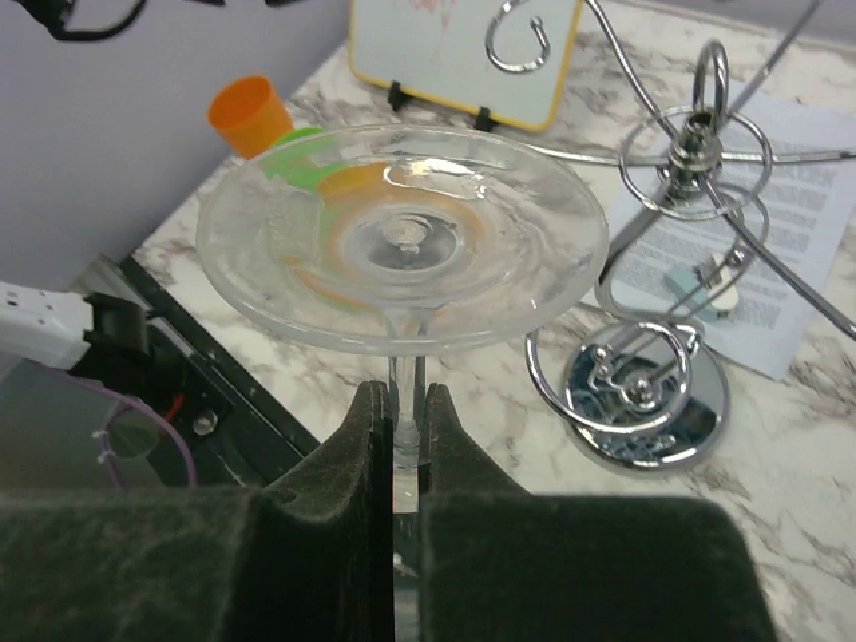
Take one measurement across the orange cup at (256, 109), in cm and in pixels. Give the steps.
Real size ≈ 7.6 cm
Opposite edges: (222, 137), (275, 95)
Size in pixels = √((275 - 222)² + (137 - 95)²) = 68 px
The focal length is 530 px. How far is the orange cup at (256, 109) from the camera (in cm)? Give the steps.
Distance = focal length · real size / size in pixels = 530 · 7.6 / 68 = 59.2 cm
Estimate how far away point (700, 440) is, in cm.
43.7
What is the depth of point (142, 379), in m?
0.564
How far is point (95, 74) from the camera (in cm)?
66.8
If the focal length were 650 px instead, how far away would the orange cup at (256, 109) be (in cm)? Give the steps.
Distance = focal length · real size / size in pixels = 650 · 7.6 / 68 = 72.6 cm
